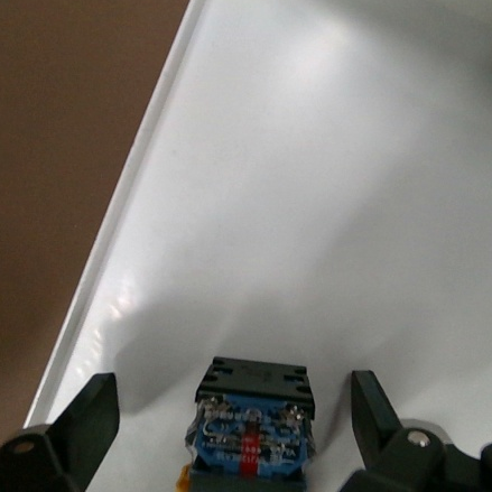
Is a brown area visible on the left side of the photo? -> Yes, it is.
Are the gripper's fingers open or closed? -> Open.
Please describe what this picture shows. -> A small device with a black casing and a blue section bearing a red stripe lies between two black gripper fingers on a glossy white surface, with a brown area beyond its raised edge.
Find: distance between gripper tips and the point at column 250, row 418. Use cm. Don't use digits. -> Four centimetres
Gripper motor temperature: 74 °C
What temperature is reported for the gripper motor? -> 74 °C.
